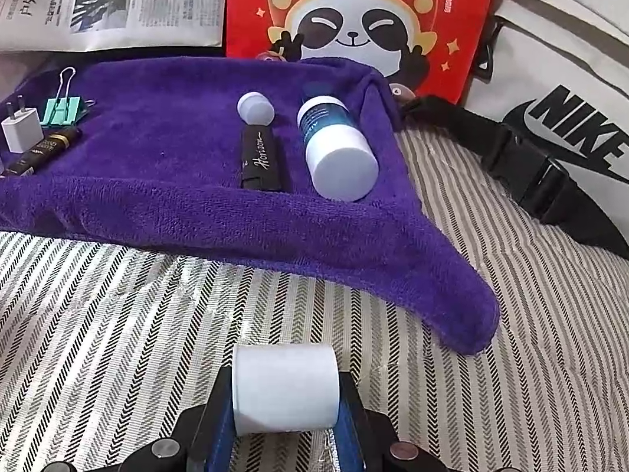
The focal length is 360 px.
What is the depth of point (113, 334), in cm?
13.5
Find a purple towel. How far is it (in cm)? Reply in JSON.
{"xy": [95, 197], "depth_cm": 13.7}
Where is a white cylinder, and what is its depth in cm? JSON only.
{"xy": [285, 389], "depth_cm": 10.1}
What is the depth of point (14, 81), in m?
0.281
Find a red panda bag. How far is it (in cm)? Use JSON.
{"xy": [407, 10], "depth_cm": 22.6}
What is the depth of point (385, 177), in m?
0.169
